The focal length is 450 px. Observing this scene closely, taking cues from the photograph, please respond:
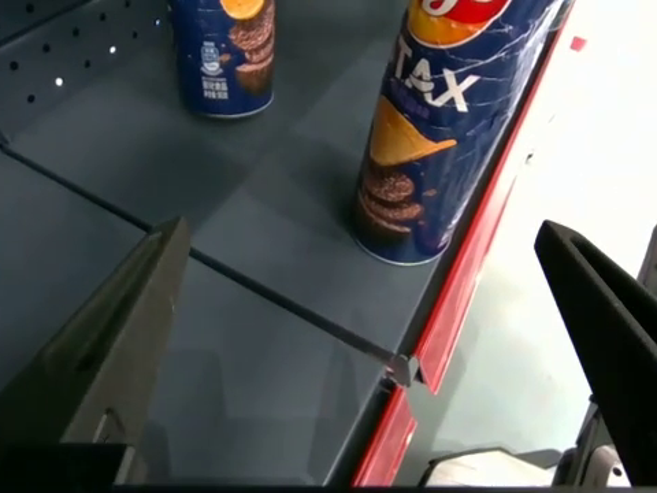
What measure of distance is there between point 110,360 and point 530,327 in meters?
1.310

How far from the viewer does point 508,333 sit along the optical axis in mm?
1221

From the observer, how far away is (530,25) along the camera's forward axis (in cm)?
15.4

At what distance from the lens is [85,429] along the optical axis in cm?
6.9

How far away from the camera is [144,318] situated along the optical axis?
9.2cm

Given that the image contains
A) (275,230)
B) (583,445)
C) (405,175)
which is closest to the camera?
(405,175)

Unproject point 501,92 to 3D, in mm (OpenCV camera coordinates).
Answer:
(67, -60, 175)

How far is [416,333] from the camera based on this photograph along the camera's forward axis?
24.6cm

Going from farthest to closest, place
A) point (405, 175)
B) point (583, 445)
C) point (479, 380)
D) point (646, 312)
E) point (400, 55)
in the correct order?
point (479, 380), point (583, 445), point (405, 175), point (400, 55), point (646, 312)

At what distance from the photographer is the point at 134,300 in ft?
0.293

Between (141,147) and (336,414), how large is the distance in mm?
216

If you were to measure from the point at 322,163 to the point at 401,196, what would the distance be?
97 millimetres

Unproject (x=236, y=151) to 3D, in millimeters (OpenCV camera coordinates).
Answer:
(-63, -65, 308)

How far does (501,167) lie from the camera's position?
1.077 feet

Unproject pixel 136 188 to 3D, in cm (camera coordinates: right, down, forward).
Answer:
(-12.0, -3.6, 28.1)

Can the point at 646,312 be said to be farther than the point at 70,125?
No

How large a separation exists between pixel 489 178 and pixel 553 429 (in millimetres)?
980

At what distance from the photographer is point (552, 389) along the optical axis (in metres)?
1.122

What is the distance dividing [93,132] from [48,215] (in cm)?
7.5

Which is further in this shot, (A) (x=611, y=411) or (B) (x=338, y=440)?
(B) (x=338, y=440)

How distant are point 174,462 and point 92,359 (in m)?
0.136

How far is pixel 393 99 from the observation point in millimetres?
195

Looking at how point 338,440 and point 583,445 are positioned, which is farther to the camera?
point 583,445
